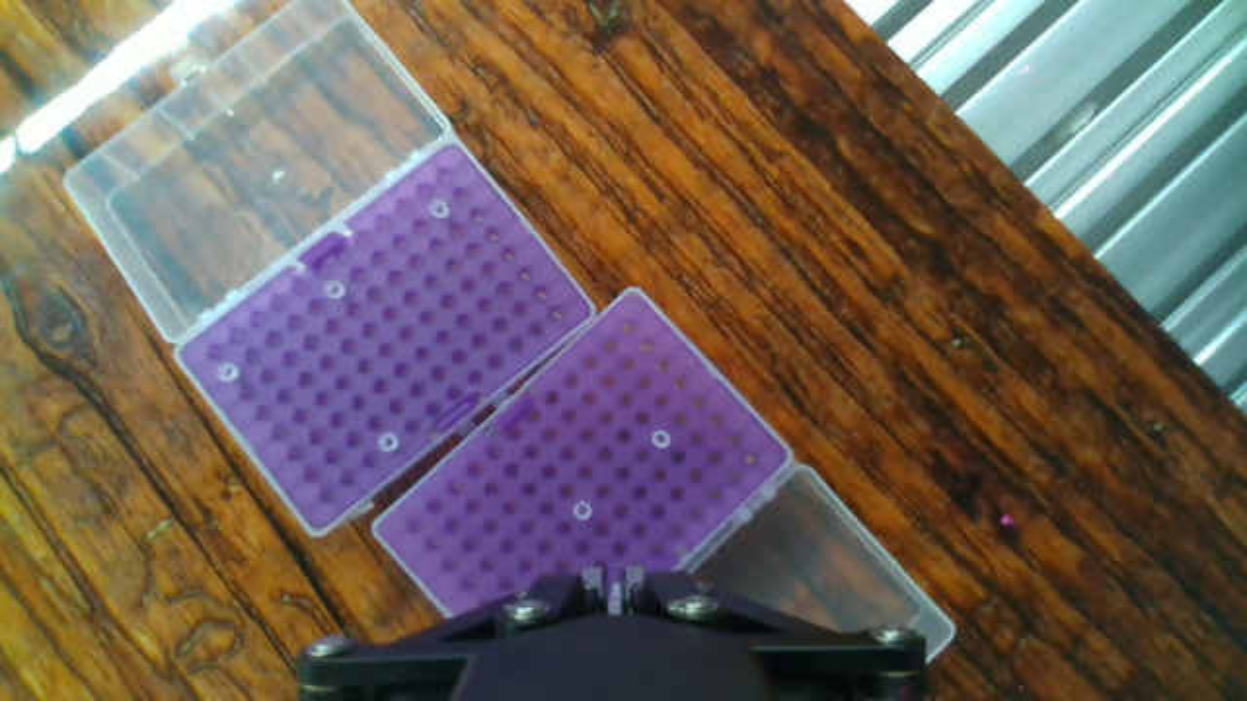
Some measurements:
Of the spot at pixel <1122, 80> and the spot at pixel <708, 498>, the spot at pixel <708, 498> is higher.
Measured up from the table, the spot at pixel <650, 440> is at 45 millimeters.
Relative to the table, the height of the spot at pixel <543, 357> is 44 millimeters.
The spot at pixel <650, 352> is 45 millimeters above the table.
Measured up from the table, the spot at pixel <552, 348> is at 44 millimeters.
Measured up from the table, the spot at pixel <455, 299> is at 45 millimeters.
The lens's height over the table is 343 millimeters.
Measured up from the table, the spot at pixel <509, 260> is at 45 millimeters.
